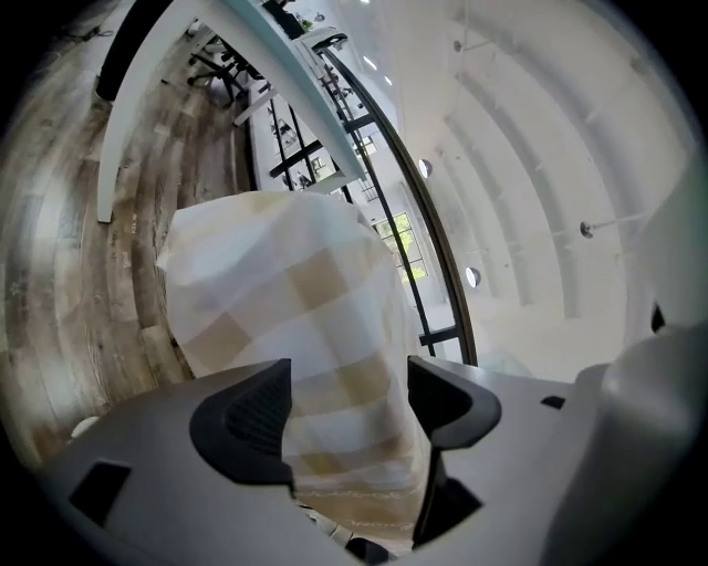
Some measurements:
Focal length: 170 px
In the comparison between pixel (506,253) and pixel (492,269), the closer to the camera is pixel (506,253).
From where the picture was taken, pixel (487,265) is about 4.19 metres away.
Of pixel (434,237) and pixel (467,244), the one with the larger depth is pixel (467,244).
Seen from the camera, pixel (252,150) lies at a depth of 0.95 metres.
Pixel (465,205) appears at a camera distance of 4.33 metres.
